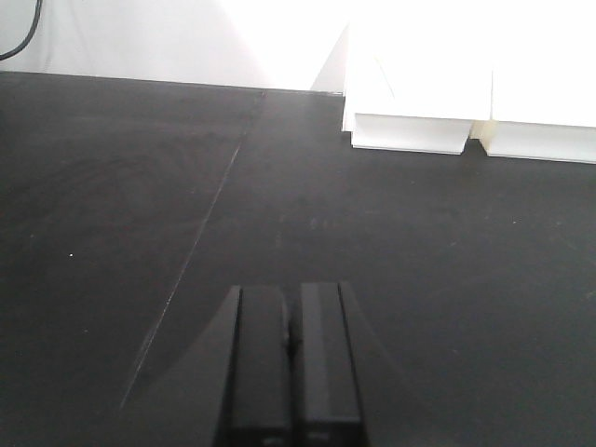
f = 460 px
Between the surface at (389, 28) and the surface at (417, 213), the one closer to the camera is the surface at (417, 213).
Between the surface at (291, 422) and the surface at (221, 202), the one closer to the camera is the surface at (291, 422).
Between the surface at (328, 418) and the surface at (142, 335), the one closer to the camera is the surface at (328, 418).
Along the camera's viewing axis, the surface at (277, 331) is 9.3 cm out.
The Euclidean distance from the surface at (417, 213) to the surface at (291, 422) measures 38.1 cm.
